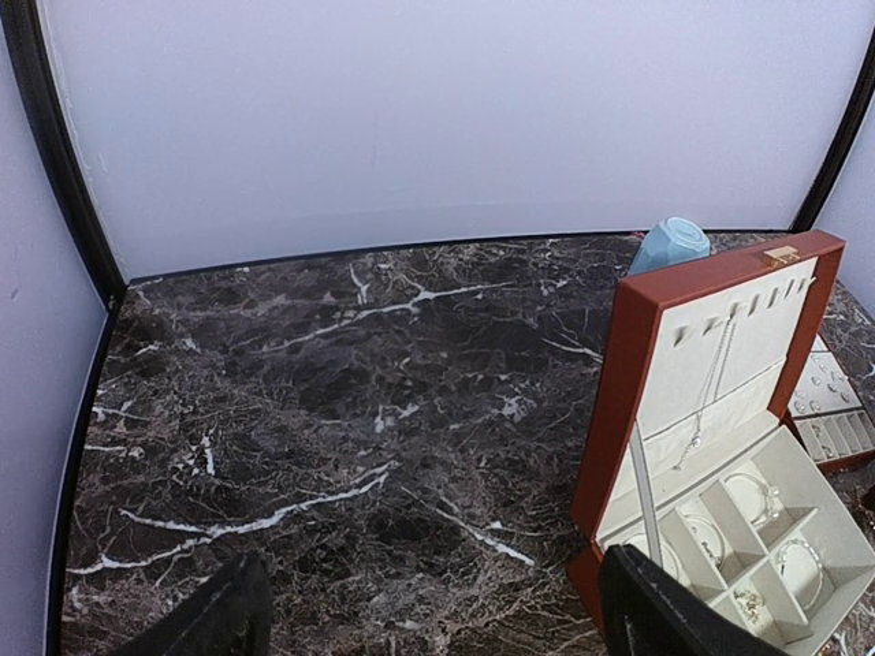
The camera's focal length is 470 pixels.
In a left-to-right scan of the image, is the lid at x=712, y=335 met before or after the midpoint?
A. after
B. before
A
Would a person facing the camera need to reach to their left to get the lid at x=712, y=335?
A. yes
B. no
A
